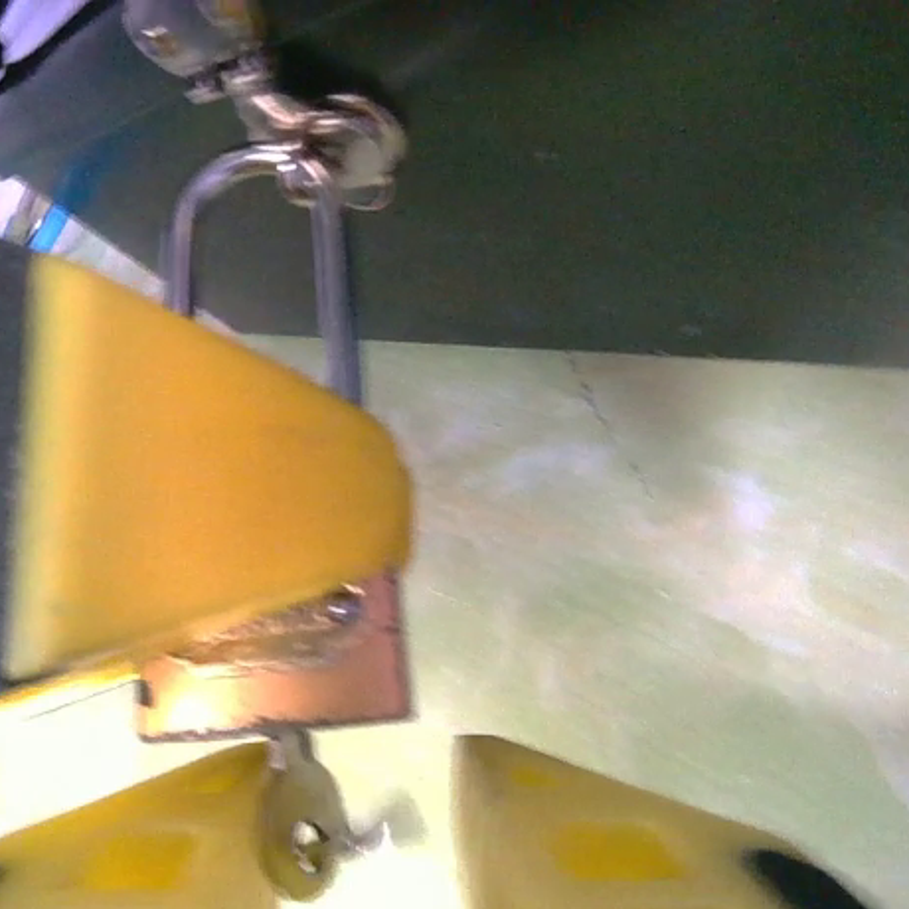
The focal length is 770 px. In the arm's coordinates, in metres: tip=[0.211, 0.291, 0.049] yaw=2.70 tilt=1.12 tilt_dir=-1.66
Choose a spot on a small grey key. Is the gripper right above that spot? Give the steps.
Small grey key: pixel (299, 840)
Spot straight below the gripper: (373, 776)
Error right in the picture ≈ -0.002 m
Error up in the picture ≈ -0.008 m
Picture right, in the arm's axes = (cos(yaw), sin(yaw)) = (cos(2.70), sin(2.70)) = (-0.904, 0.427)
Picture up, in the arm's axes = (-sin(yaw), cos(yaw)) = (-0.427, -0.904)
Move = error right · picture right + error up · picture up = -0.002 · (-0.904, 0.427) + (-0.008) · (-0.427, -0.904) = (0.005, 0.006) m
Goal = tip + move = (0.211, 0.291) + (0.005, 0.006) = (0.216, 0.297) m
Distance to move = √(0.005² + 0.006²) = 0.008 m
Lined up (within 0.02 m)? 0.008 < 0.02, so yes
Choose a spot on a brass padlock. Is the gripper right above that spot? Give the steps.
Brass padlock: pixel (317, 682)
Spot straight below the gripper: (373, 776)
Error right in the picture ≈ 0.006 m, after correcting for the viewing angle (in raw pixels, the point is left of the landing spot)
Error up in the picture ≈ 0.006 m
Picture right, in the arm's axes = (cos(yaw), sin(yaw)) = (cos(2.70), sin(2.70)) = (-0.904, 0.427)
Picture up, in the arm's axes = (-sin(yaw), cos(yaw)) = (-0.427, -0.904)
Move = error right · picture right + error up · picture up = 0.006 · (-0.904, 0.427) + 0.006 · (-0.427, -0.904) = (-0.008, -0.003) m
Goal = tip + move = (0.211, 0.291) + (-0.008, -0.003) = (0.203, 0.288) m
Distance to move = √((-0.008)² + (-0.003)²) = 0.009 m
Lined up (within 0.02 m)? 0.009 < 0.02, so yes
